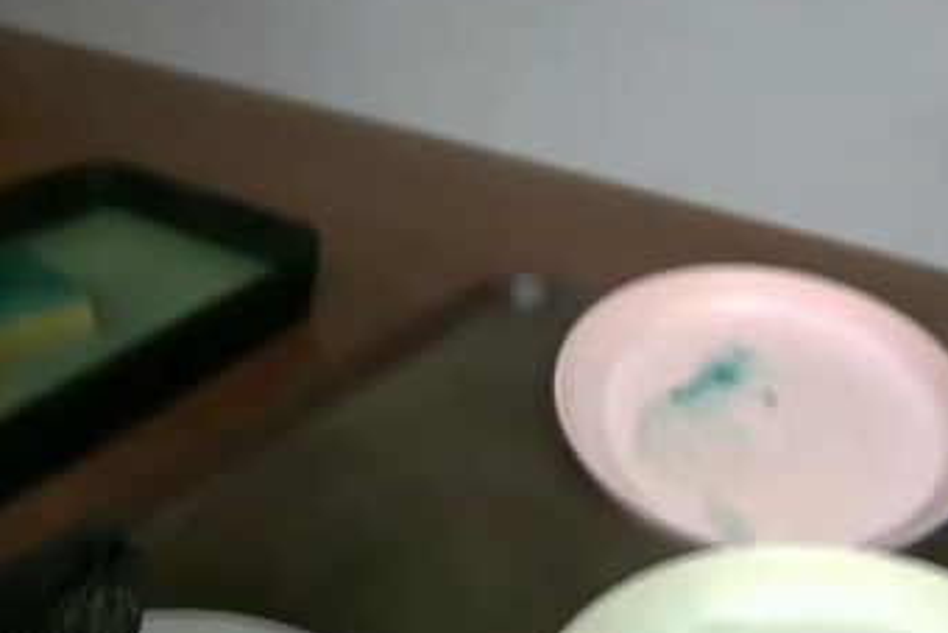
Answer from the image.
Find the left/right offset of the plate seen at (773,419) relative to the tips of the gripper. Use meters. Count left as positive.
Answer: -0.093
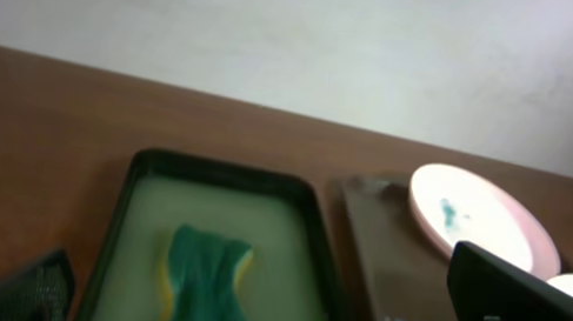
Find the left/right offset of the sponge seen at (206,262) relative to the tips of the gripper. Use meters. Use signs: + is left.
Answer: 0.046
